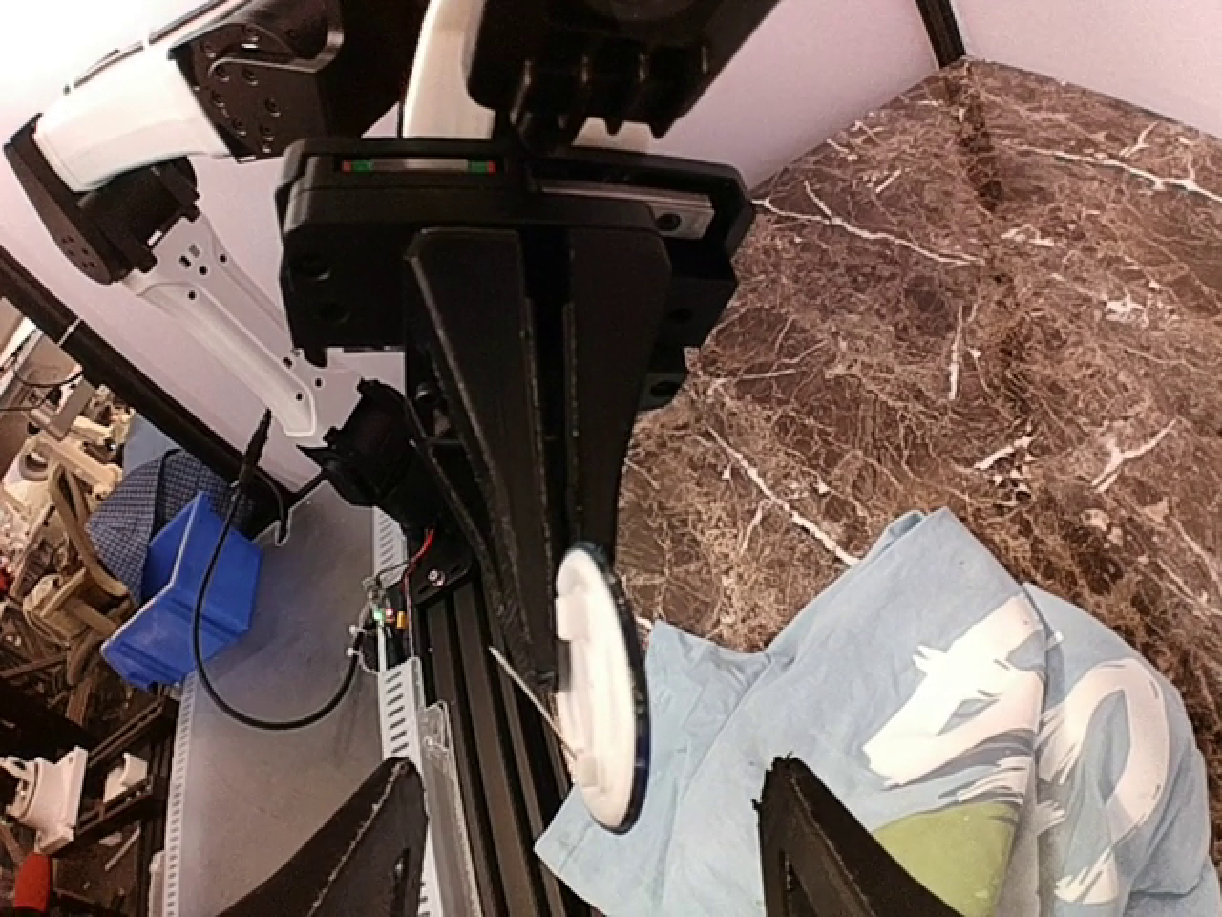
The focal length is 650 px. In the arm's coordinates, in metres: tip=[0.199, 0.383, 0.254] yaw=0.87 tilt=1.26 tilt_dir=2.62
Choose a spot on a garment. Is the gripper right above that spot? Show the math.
Garment: at (1016, 755)
Spot straight below the gripper: (846, 887)
Offset right in the image ~ 0.082 m
Offset up in the image ~ 0.025 m
Image right, in the arm's axes = (cos(yaw), sin(yaw)) = (cos(0.87), sin(0.87)) = (0.645, 0.764)
Image up, in the arm's axes = (-sin(yaw), cos(yaw)) = (-0.764, 0.645)
Move = offset right * image right + offset up * image up = 0.082 * (0.645, 0.764) + 0.025 * (-0.764, 0.645) = (0.034, 0.079) m
New position = tip + move = (0.199, 0.383) + (0.034, 0.079) = (0.233, 0.462) m
Length of the move = sqrt(0.034**2 + 0.079**2) = 0.086 m
Lined up (within 0.02 m)? 0.086 >= 0.02, so no
